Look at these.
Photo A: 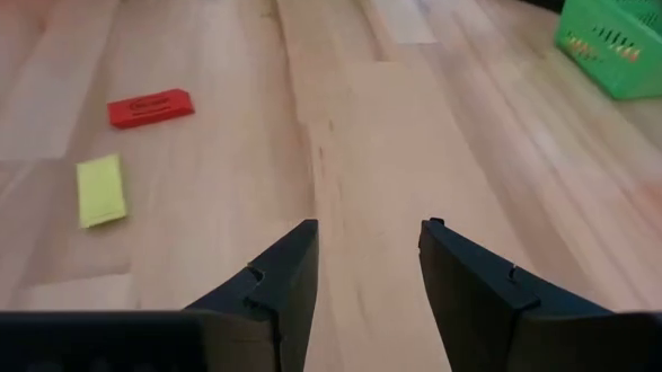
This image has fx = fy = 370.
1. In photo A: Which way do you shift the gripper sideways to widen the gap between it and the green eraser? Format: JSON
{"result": "right"}
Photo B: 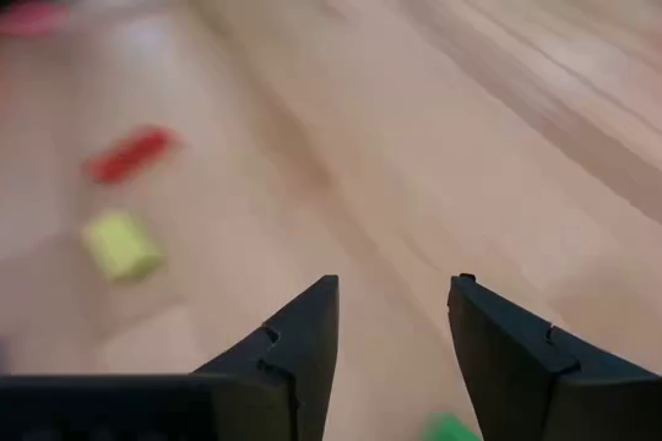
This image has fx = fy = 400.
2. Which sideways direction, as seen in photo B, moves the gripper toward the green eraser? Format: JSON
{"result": "left"}
